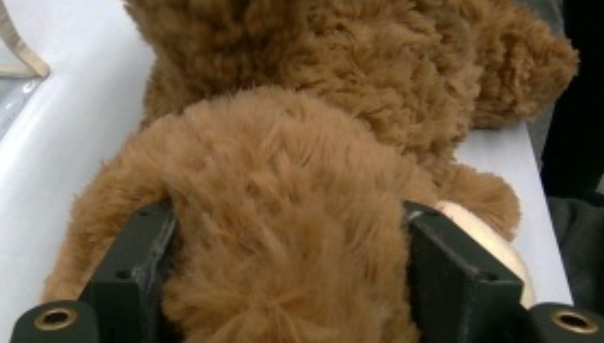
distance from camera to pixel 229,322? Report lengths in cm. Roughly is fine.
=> Roughly 7 centimetres.
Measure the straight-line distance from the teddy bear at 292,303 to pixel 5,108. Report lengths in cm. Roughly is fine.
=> It's about 28 centimetres.
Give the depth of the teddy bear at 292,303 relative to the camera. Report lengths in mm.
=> Roughly 77 millimetres from the viewpoint.
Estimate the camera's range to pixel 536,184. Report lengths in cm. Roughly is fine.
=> 25 centimetres or so.
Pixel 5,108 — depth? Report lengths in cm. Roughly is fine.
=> It's 28 centimetres away.
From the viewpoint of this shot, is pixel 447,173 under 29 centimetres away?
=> Yep
